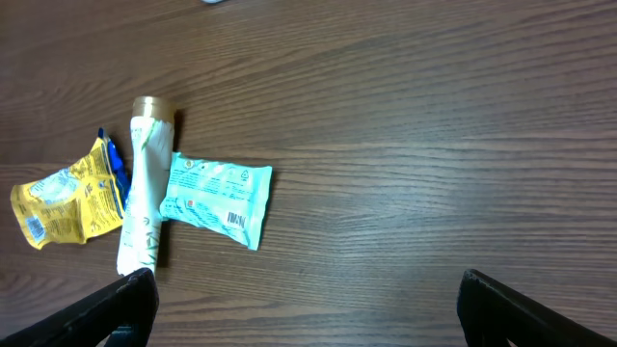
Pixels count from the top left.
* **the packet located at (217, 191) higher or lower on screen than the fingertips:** higher
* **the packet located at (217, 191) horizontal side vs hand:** left
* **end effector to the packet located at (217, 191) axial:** 0.224 m
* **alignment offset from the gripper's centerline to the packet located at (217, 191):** 0.096 m left, 0.087 m down
